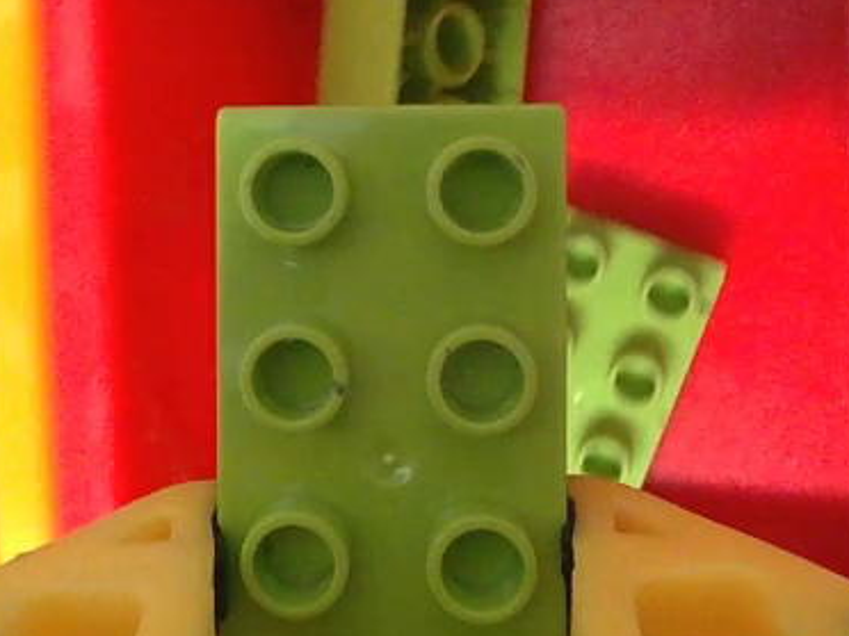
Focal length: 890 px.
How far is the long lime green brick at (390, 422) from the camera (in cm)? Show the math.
Real size ≈ 2.8 cm
Edges: (219, 423), (564, 421)
Apparent size = √((564 - 219)² + (423 - 421)²) = 345 px
Distance = focal length × real size / apparent size = 890 × 2.8 / 345 = 7.2 cm
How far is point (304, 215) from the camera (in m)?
0.075
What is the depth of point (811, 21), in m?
0.154
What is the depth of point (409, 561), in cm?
7.3
